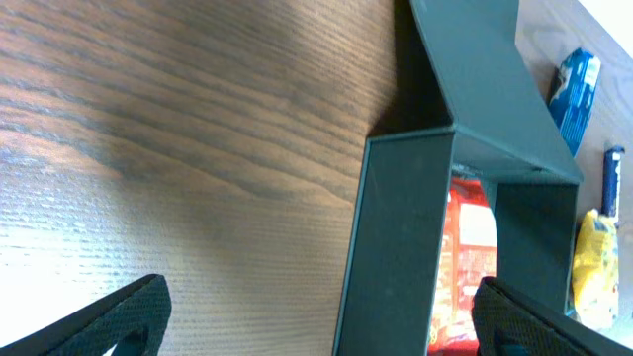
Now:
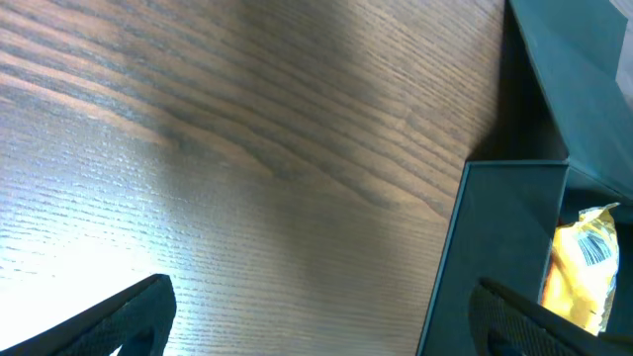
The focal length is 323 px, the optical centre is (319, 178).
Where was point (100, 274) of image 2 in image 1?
out of view
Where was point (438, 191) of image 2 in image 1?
[338, 173]
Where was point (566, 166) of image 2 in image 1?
[453, 133]
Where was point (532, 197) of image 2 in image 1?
[425, 169]
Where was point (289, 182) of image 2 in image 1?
[146, 183]
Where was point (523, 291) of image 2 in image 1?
[422, 270]
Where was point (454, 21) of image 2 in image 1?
out of view
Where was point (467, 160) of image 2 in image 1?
[367, 137]
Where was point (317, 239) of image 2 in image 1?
[195, 244]
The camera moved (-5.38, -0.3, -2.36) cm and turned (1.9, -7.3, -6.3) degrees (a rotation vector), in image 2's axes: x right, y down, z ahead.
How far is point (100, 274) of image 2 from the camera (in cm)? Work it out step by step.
Same point in image 1: out of view, so can't triangulate
Depth by eye: about 17.3 cm
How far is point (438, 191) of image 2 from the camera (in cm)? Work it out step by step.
Same point in image 1: (338, 173)
Lens distortion: small
Without the rotation = (338, 173) rotated by (-1.9, 7.3, 6.3) degrees = (380, 188)
Disparity in x = 380 - 438 = -58 px
Pixels from centre = 380 - 319 = 61 px
Depth = (focal length * move right - pixels from centre * move ahead) / disparity = (323 * (-5.38) - 61 * (-2.36)) / (-58) = (-1737.74 - (-143.96)) / (-58) = -1593.78 / (-58) = 27.5 cm
